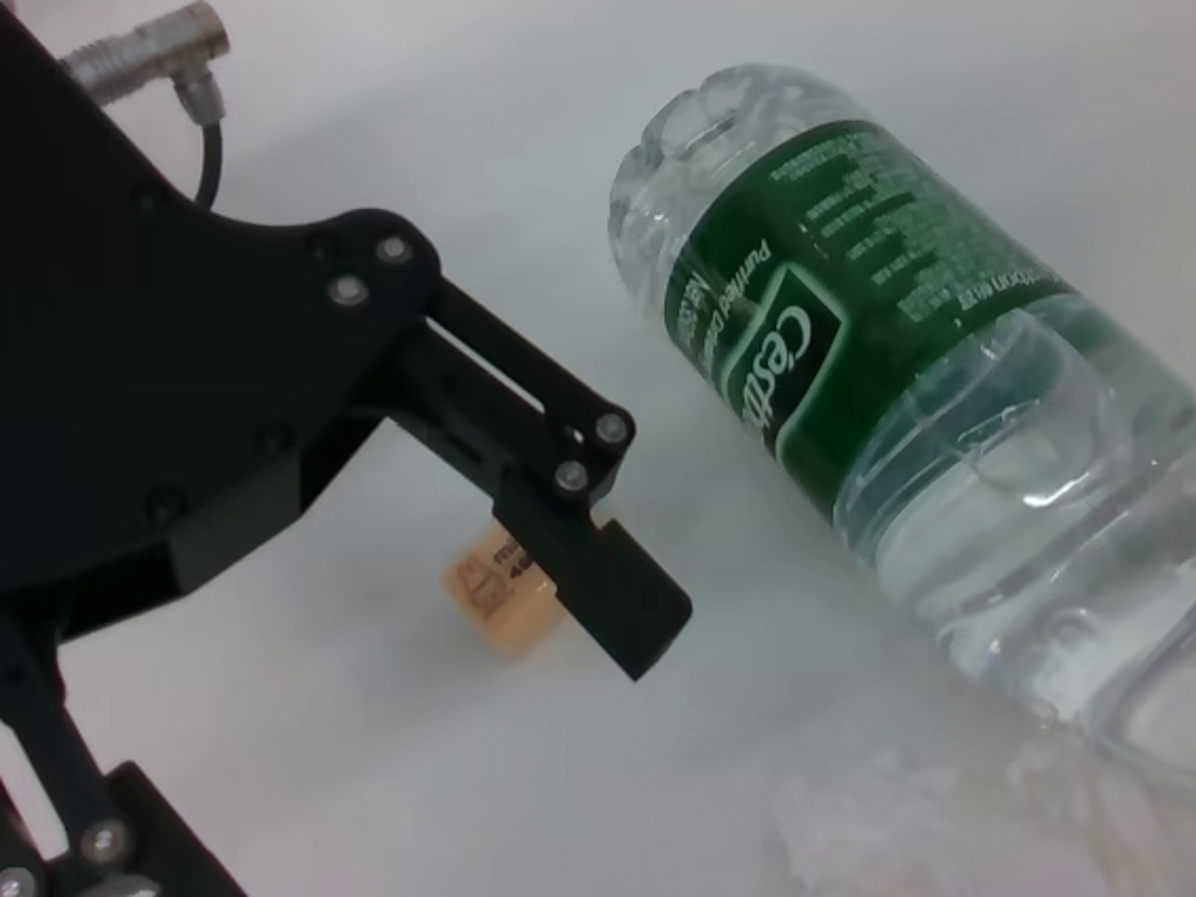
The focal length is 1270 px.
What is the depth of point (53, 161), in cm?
15.0
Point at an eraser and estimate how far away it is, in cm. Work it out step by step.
Pixel: (509, 594)
Edge pixels: (463, 551), (542, 636)
Apparent span = √((542 − 463)² + (636 − 551)²) = 116 px
Actual span ≈ 2.4 cm
Depth = focal length × actual span ÷ apparent span = 1270 × 2.4 ÷ 116 = 26.3 cm
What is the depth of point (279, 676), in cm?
27.1
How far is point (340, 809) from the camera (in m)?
0.253
